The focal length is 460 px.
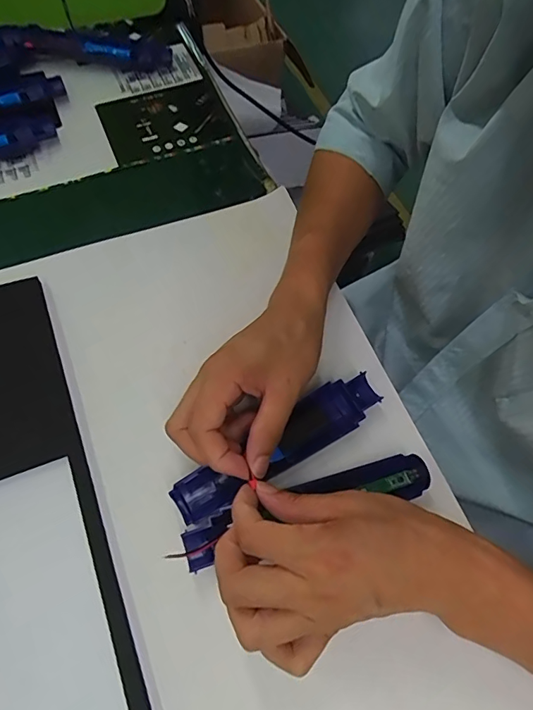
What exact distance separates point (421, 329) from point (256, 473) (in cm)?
21.3

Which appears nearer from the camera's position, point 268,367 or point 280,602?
point 280,602

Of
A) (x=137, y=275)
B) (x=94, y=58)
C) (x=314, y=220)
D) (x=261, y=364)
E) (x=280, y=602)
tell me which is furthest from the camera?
(x=94, y=58)

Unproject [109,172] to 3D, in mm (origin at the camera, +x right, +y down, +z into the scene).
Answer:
(-163, -190, 478)

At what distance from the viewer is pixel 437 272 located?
36.2 centimetres

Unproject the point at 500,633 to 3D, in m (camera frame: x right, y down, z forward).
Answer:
(0.126, 0.150, 0.248)

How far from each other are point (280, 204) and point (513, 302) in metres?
0.239

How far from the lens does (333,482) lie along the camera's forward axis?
0.326 meters

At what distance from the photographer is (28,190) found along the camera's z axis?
1.524 ft

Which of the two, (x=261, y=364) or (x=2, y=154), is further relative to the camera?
(x=2, y=154)

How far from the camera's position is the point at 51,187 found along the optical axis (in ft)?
1.534

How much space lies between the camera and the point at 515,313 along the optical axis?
0.315 metres

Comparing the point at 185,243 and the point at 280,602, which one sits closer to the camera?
the point at 280,602

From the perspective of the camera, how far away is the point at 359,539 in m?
0.240

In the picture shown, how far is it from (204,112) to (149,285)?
8.79 inches

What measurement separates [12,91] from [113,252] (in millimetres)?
240

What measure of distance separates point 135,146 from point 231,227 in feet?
0.482

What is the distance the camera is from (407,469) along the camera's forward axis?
33.4 centimetres

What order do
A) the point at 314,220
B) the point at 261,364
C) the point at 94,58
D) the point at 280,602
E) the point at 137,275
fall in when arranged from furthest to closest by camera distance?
1. the point at 94,58
2. the point at 137,275
3. the point at 314,220
4. the point at 261,364
5. the point at 280,602

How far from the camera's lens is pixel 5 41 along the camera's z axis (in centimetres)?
54.4

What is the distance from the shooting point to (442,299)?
14.94 inches

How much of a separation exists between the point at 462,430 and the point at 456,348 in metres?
0.090

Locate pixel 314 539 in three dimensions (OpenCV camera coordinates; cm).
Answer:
(2.5, 9.7, 24.2)
